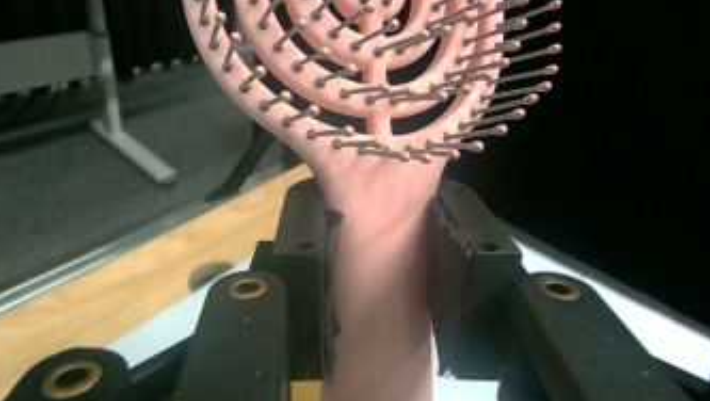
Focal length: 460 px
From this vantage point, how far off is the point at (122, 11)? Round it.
192 cm
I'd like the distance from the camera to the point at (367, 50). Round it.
9 cm
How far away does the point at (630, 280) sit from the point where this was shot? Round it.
55 cm
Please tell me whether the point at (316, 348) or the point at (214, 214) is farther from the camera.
the point at (214, 214)
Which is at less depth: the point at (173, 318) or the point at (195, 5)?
the point at (195, 5)
